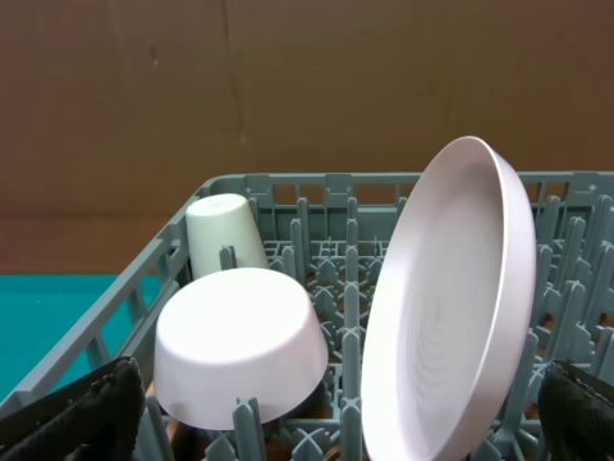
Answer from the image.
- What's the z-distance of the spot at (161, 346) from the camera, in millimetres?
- The camera is 248 mm from the spot at (161, 346).
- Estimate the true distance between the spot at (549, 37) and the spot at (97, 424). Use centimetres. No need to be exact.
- About 61 cm, straight-line.
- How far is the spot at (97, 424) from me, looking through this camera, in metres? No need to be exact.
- Approximately 0.08 m.
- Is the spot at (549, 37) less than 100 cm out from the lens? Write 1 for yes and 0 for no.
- 1
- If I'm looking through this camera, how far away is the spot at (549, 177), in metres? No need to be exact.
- I'd say 0.45 m.
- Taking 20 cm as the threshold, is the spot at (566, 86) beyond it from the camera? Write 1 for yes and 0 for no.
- 1
